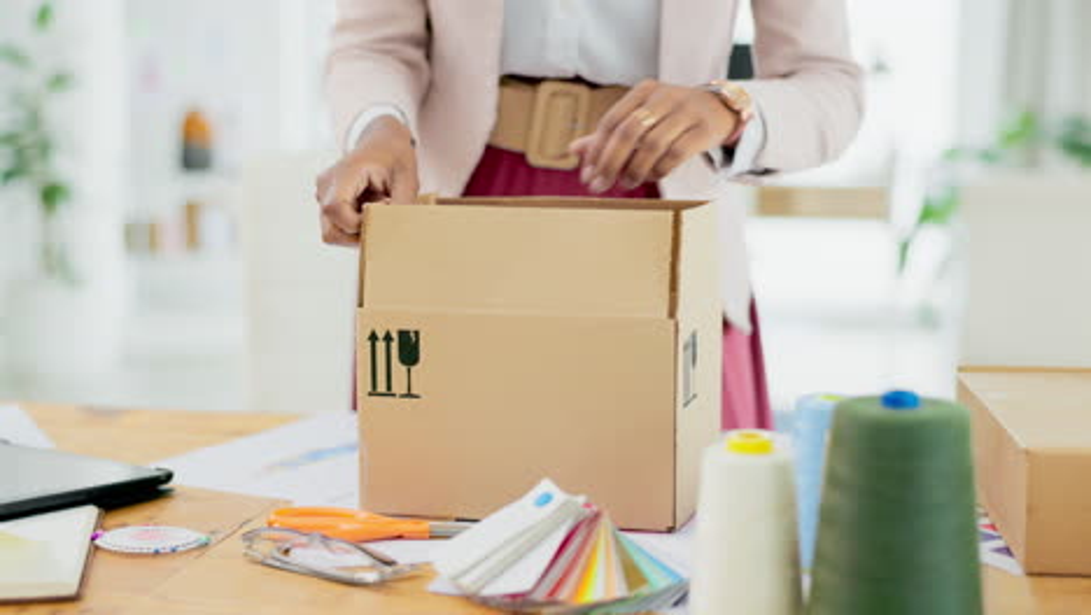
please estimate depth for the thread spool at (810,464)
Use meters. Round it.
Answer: 1.74 m
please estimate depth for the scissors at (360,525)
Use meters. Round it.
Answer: 1.87 m
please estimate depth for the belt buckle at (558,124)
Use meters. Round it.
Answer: 2.40 m
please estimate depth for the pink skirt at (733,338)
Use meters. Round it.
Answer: 2.50 m
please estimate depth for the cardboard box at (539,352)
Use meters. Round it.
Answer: 1.87 m
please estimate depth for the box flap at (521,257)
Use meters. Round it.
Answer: 1.87 m
